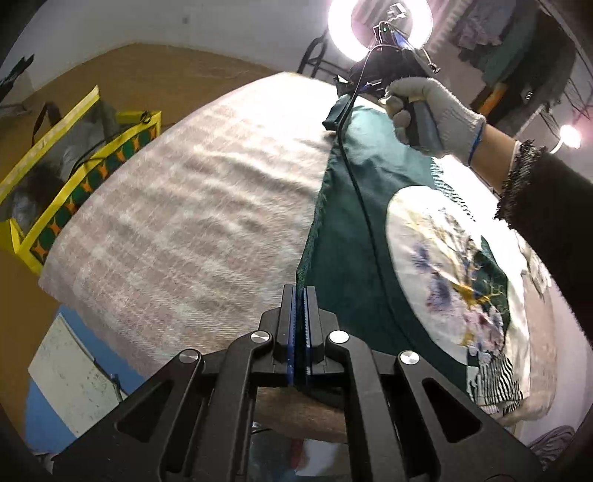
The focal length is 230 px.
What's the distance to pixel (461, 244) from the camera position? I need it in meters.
0.266
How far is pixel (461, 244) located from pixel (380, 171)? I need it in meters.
0.161
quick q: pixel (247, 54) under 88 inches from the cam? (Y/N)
Y
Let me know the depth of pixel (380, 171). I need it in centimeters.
29.2
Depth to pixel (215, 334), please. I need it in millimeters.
133
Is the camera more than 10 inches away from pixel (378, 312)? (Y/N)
N
